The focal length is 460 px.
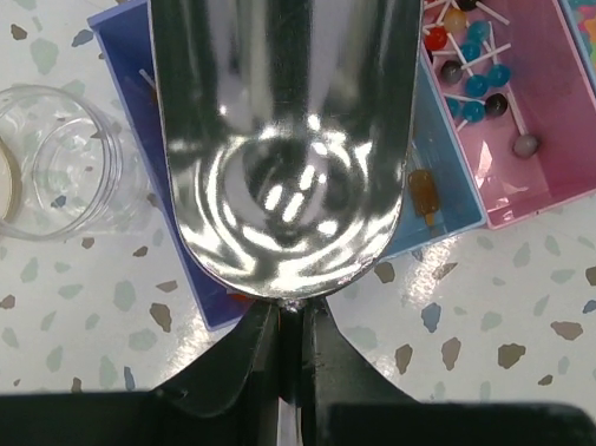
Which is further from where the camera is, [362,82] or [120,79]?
[120,79]

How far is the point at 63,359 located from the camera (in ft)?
0.993

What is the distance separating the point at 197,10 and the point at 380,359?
0.276 feet

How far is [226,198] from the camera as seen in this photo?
0.115 metres

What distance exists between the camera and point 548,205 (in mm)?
222

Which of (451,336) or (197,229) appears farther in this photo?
(451,336)

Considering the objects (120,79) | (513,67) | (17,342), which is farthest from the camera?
(17,342)

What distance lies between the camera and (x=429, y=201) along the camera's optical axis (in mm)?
283

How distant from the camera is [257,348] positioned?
9.7 centimetres

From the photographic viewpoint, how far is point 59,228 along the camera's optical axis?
30.5 cm

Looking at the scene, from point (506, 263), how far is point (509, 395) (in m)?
0.085

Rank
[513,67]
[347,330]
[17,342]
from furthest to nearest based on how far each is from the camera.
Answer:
[17,342] → [513,67] → [347,330]

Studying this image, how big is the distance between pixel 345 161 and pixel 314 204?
13 mm

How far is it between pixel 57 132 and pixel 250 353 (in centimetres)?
27.2

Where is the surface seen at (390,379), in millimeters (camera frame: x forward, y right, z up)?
(78, 16, -27)

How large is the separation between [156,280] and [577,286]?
0.897 feet

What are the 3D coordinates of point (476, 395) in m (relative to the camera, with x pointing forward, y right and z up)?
(0.290, 0.115, -0.112)

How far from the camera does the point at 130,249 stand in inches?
11.92

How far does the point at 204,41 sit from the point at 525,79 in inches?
9.19

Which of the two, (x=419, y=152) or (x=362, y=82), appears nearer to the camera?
(x=362, y=82)

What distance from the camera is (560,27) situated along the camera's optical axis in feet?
0.740

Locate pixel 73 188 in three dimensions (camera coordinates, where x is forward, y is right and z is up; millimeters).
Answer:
(305, -146, 23)

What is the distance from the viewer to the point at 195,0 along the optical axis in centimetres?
10.2
